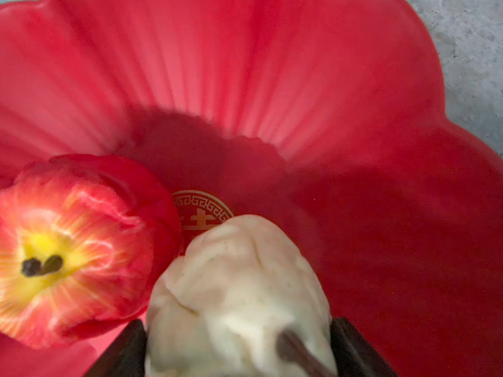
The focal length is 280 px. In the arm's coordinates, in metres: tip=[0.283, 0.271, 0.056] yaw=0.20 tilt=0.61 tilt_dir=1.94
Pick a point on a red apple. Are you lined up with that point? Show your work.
Red apple: pixel (78, 242)
Going straight down, the gripper lands at: (233, 335)
Offset right in the image ≈ -0.047 m
Offset up in the image ≈ 0.029 m
Image right, in the arm's axes = (cos(yaw), sin(yaw)) = (cos(0.20), sin(0.20)) = (0.980, 0.199)
Image up, in the arm's axes = (-sin(yaw), cos(yaw)) = (-0.199, 0.980)
Move = offset right · image right + offset up · image up = -0.047 · (0.980, 0.199) + 0.029 · (-0.199, 0.980) = (-0.052, 0.019) m
New position = tip + move = (0.283, 0.271) + (-0.052, 0.019) = (0.231, 0.290) m
Distance to move = √((-0.052)² + 0.019²) = 0.055 m
Lined up (within 0.02 m)? 0.055 ≥ 0.02, so no
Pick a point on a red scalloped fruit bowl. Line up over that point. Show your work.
Red scalloped fruit bowl: pixel (262, 80)
Going straight down, the gripper lands at: (233, 335)
Offset right in the image ≈ 0.010 m
Offset up in the image ≈ 0.100 m
Image right, in the arm's axes = (cos(yaw), sin(yaw)) = (cos(0.20), sin(0.20)) = (0.980, 0.199)
Image up, in the arm's axes = (-sin(yaw), cos(yaw)) = (-0.199, 0.980)
Move = offset right · image right + offset up · image up = 0.010 · (0.980, 0.199) + 0.100 · (-0.199, 0.980) = (-0.010, 0.100) m
New position = tip + move = (0.283, 0.271) + (-0.010, 0.100) = (0.273, 0.371) m
Distance to move = √((-0.010)² + 0.100²) = 0.100 m
Lined up before the move (within 0.02 m)? 0.100 ≥ 0.02, so no
